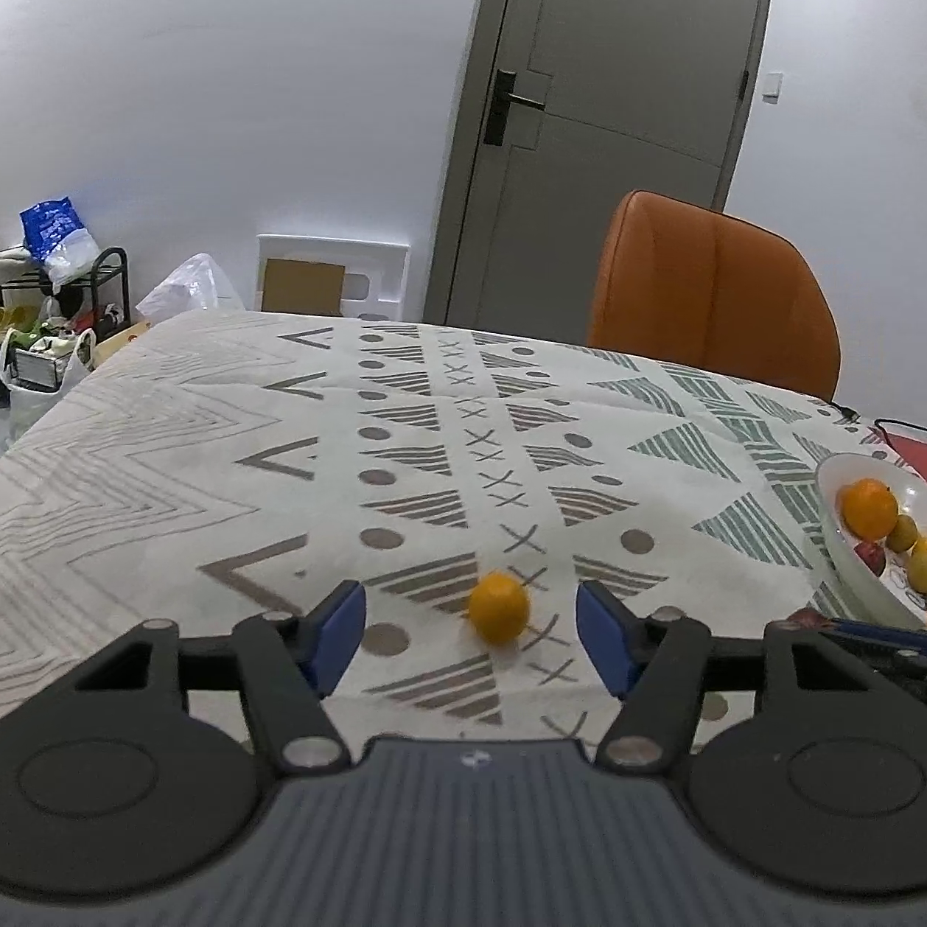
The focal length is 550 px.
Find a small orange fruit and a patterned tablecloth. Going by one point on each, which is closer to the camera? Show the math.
Small orange fruit: pixel (498, 607), depth ≈ 20.1 cm
Patterned tablecloth: pixel (185, 471), depth ≈ 24.9 cm
Depths: 20.1 < 24.9
Closer to the camera: small orange fruit
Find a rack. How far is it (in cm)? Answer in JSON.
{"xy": [124, 291], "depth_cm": 144.2}
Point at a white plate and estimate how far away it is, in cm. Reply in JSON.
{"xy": [841, 552], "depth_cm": 24.4}
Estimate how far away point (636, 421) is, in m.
0.378
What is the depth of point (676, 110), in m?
1.353
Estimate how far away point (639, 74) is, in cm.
128.7
